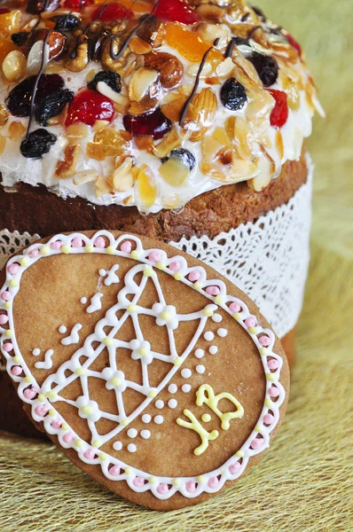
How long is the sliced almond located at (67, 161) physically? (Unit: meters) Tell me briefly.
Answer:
The estimate for the length of the sliced almond located at (67, 161) is 0.013 m.
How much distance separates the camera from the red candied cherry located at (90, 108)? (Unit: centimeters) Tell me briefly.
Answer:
In camera coordinates, the red candied cherry located at (90, 108) has a depth of 39.7 cm.
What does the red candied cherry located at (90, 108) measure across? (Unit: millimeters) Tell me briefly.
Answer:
The width across the red candied cherry located at (90, 108) works out to 16 mm.
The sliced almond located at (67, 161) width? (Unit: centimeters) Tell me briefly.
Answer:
The span of the sliced almond located at (67, 161) from edge to edge is 0.6 cm.
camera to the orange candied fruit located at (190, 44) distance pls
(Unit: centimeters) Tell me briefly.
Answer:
In camera coordinates, the orange candied fruit located at (190, 44) has a depth of 41.2 cm.
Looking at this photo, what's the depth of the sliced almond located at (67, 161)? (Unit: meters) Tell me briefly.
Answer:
The z-distance from the camera to the sliced almond located at (67, 161) is 0.396 m.
